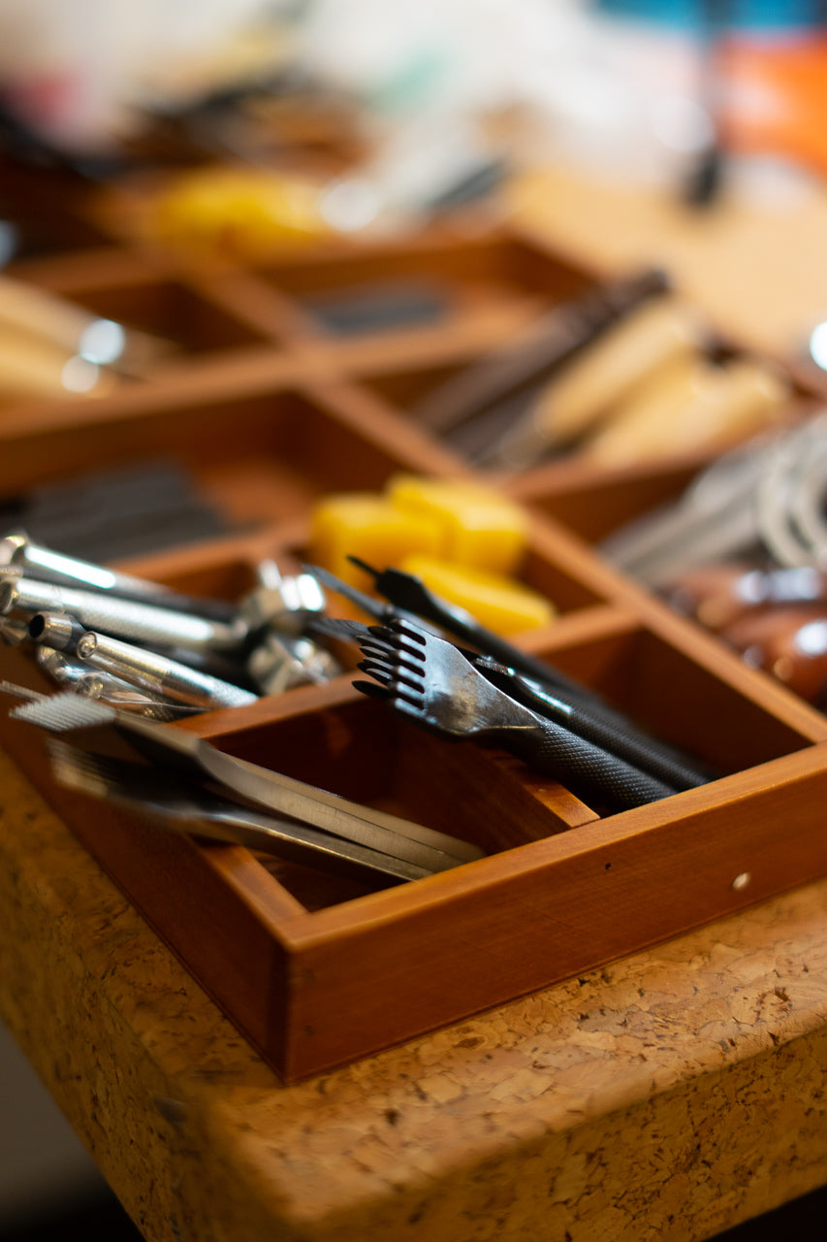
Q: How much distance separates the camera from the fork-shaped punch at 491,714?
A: 49.3 cm
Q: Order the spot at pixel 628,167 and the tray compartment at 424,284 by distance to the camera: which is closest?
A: the tray compartment at 424,284
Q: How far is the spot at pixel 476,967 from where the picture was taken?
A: 48.8 cm
